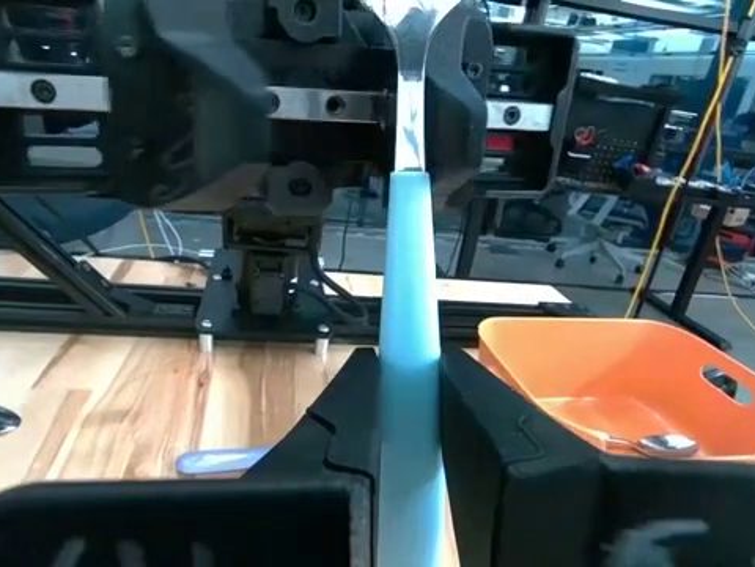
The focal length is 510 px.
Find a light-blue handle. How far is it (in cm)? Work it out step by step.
Position in the image: (412, 479)
Edge pixels: (381, 369), (437, 369)
Apparent size = 437 - 381 = 56 px
True size ≈ 1.1 cm
Depth = focal length * true size / apparent size = 510 * 1.1 / 56 = 10.0 cm
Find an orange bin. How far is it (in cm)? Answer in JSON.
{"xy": [607, 370], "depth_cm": 45.4}
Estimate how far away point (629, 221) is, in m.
3.496
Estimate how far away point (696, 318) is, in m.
2.998
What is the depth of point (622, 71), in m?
3.551
